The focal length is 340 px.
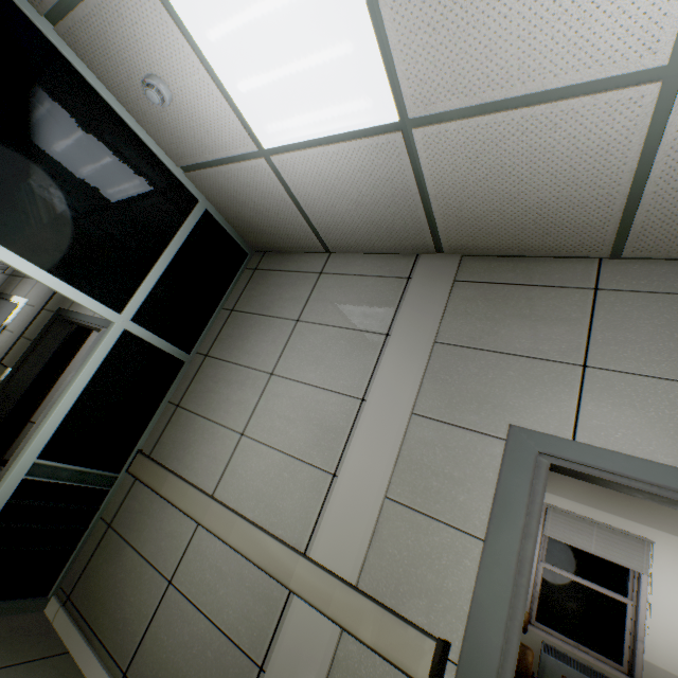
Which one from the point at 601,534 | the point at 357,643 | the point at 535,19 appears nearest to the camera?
the point at 535,19

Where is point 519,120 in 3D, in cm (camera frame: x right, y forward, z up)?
(80, 149, 96)

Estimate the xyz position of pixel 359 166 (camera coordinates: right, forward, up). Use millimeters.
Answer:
(125, 2047, 1039)

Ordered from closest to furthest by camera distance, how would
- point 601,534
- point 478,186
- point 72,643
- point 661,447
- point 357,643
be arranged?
point 661,447
point 357,643
point 478,186
point 72,643
point 601,534

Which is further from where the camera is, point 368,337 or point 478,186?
point 368,337

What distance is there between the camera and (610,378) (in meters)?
1.68

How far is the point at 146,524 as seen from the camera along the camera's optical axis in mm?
2436

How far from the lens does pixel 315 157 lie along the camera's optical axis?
2113 mm

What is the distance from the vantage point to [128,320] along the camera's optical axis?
2.61 meters

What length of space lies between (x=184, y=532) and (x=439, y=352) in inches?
81.3

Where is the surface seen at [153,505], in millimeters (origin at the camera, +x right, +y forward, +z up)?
(-1368, 2494, -1228)

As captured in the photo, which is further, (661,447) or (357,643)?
(357,643)

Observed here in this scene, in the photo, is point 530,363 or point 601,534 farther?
point 601,534

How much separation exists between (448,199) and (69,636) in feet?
12.2

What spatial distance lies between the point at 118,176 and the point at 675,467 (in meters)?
3.58

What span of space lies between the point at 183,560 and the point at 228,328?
1.78 m

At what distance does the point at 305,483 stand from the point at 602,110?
2.31m

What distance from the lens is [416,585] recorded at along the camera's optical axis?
1.61 m

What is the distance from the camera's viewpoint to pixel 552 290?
6.63 feet

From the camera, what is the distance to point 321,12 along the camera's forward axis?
1.42 m

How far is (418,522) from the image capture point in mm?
1732

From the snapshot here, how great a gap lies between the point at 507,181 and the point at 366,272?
1.20m

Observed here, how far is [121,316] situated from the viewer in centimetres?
256
